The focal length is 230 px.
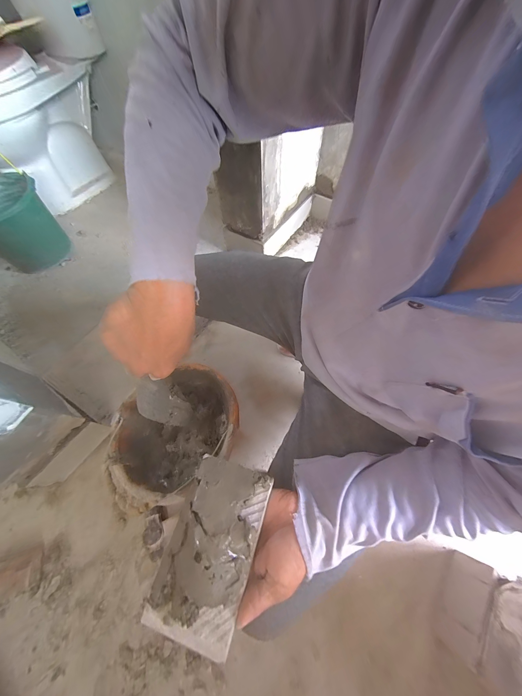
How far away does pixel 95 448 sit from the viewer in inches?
23.15

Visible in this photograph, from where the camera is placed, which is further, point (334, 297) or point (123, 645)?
point (123, 645)

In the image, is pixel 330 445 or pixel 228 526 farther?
pixel 330 445

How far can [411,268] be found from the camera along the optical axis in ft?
0.603

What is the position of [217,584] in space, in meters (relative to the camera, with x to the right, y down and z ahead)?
(-0.041, 0.225, 0.223)

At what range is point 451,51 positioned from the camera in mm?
123

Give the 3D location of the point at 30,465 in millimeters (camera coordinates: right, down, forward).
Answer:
(-458, 233, 467)

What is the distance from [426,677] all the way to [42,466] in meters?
0.824

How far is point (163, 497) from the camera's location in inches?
16.04

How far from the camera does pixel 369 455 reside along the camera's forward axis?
31.2 centimetres

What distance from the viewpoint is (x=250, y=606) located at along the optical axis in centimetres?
23.8

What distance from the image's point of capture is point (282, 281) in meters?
0.451

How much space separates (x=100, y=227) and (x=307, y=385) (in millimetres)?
1094

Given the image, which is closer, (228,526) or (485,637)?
(228,526)

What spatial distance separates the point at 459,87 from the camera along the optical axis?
126 mm

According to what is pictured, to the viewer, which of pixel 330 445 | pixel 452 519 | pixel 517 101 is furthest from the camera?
pixel 330 445

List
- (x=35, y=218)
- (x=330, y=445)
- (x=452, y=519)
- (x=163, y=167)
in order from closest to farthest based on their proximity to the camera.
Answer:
(x=163, y=167) < (x=452, y=519) < (x=330, y=445) < (x=35, y=218)

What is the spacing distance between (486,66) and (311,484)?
360mm

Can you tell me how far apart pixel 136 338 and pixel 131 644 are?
62.7cm

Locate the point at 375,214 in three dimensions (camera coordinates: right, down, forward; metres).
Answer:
(0.090, -0.105, 0.185)

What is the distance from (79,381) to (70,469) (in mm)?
235

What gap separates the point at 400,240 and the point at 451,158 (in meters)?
0.051

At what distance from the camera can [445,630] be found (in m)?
0.424
